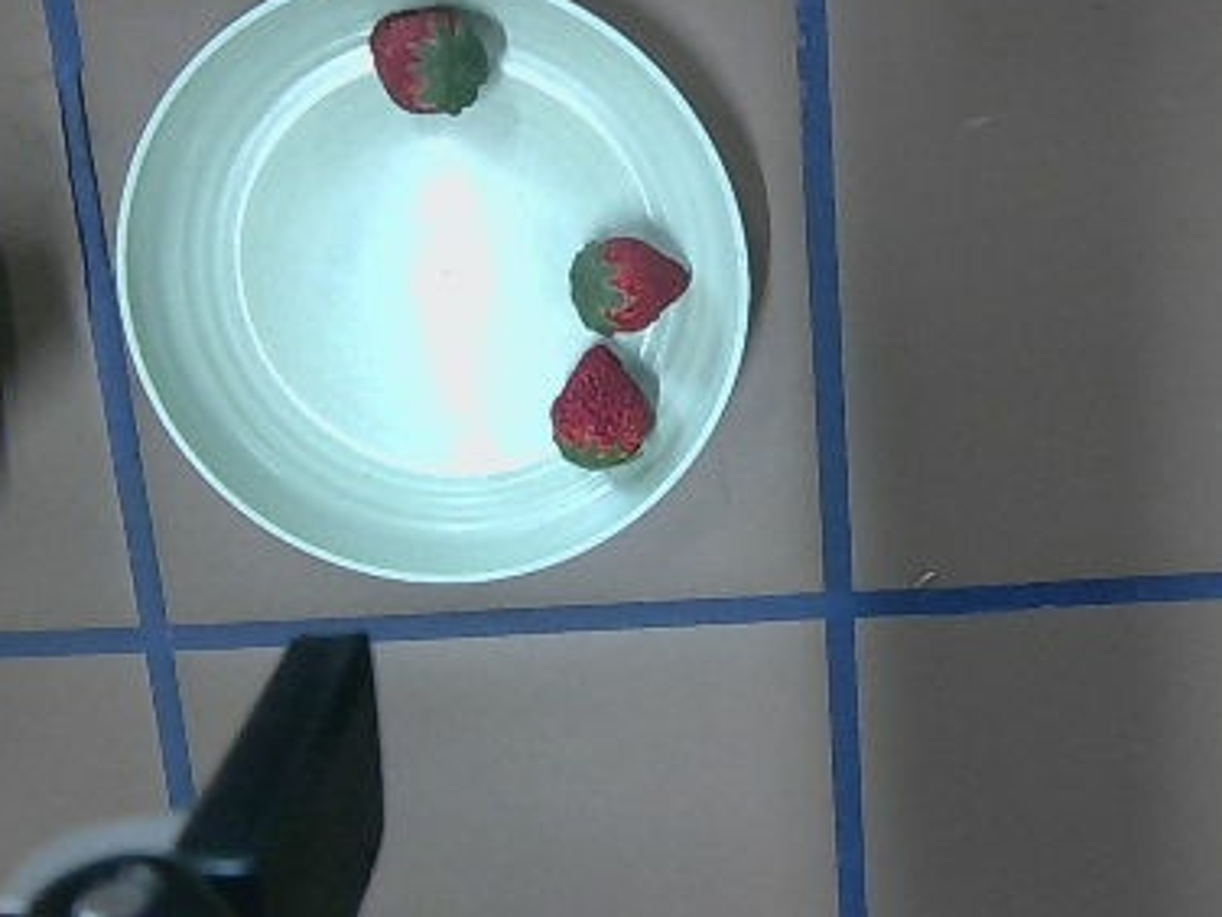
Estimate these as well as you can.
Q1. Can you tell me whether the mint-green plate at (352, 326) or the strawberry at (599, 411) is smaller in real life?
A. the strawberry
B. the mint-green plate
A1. A

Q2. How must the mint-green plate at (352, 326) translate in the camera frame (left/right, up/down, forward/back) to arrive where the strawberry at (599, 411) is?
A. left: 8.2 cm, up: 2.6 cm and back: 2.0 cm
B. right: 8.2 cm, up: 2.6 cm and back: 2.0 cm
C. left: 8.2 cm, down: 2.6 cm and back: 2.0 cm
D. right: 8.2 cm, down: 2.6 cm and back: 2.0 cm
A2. D

